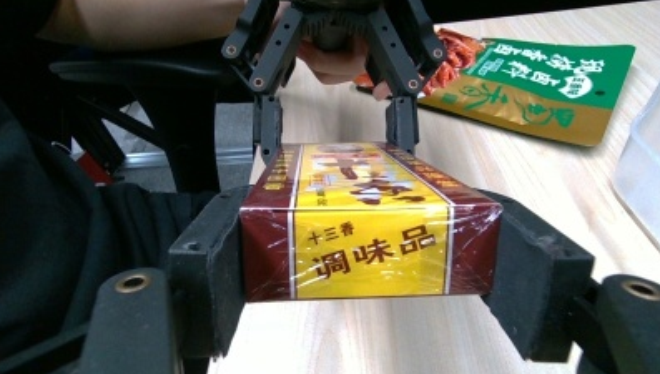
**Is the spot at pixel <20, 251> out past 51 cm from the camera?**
no

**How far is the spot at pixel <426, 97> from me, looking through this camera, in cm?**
Looks like 35.2 cm.

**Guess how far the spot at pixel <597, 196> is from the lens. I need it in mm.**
Depth: 256 mm.

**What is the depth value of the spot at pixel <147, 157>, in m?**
1.355 m, roughly.

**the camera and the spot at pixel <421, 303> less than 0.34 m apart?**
yes

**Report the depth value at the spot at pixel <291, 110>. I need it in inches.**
Close to 14.6 in.

